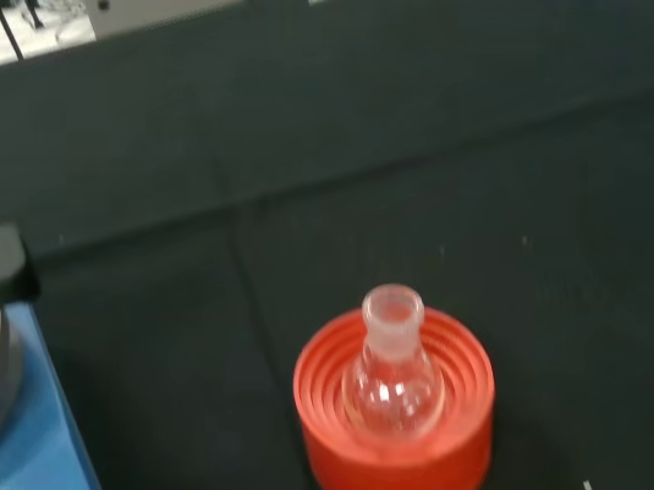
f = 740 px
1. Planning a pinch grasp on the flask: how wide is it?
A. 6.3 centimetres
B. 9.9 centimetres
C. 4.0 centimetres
C
